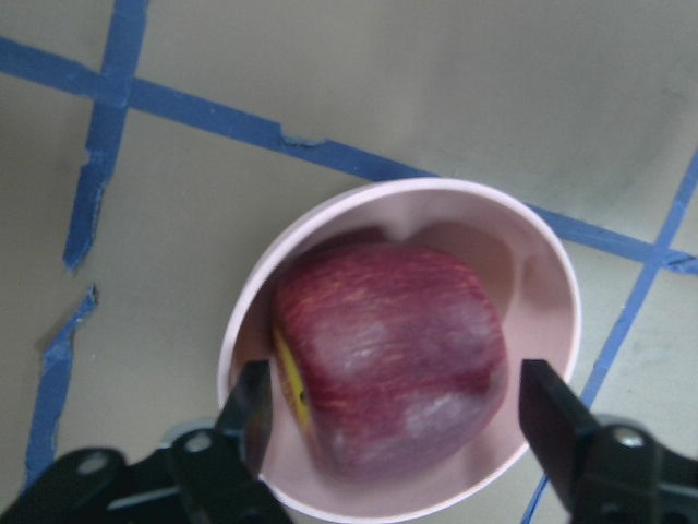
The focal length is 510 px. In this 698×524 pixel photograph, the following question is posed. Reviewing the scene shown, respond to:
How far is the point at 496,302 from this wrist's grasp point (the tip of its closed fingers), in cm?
6.0

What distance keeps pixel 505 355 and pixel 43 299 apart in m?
0.157

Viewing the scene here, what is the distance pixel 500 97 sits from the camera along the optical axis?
198 millimetres

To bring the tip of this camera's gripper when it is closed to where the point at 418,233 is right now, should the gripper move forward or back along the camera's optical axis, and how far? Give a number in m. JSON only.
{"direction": "forward", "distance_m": 0.030}

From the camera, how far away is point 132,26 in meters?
0.159

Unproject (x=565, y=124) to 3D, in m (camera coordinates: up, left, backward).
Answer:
(0.055, -0.085, -0.209)

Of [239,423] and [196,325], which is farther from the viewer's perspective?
[196,325]

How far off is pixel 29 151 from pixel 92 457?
0.363 feet

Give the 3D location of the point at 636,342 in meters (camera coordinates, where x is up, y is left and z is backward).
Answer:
(-0.042, -0.141, -0.259)

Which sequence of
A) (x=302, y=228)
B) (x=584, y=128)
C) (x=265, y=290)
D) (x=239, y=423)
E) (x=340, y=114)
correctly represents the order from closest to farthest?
(x=239, y=423) < (x=302, y=228) < (x=265, y=290) < (x=340, y=114) < (x=584, y=128)

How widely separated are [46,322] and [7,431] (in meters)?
0.047

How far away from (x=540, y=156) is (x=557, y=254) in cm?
6.5

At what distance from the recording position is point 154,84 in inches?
6.51

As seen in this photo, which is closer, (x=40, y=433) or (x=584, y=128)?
(x=40, y=433)

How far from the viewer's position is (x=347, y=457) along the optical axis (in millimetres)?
145

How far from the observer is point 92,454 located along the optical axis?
0.099 m

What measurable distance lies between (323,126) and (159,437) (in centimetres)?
13.9

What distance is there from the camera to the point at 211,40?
166 mm

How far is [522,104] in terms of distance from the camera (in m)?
0.201

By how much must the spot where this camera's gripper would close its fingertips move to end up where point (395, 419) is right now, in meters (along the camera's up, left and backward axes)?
(-0.006, 0.001, 0.015)

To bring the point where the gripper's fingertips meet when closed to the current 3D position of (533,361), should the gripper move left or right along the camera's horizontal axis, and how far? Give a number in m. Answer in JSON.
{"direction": "right", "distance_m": 0.039}

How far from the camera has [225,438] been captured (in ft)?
0.354

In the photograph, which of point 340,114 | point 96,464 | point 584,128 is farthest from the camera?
point 584,128

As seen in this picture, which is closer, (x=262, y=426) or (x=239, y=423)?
(x=239, y=423)

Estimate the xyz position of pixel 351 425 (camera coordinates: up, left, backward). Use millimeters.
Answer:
(-46, 2, -142)

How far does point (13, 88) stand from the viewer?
0.155 m

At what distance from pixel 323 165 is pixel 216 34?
0.056 m
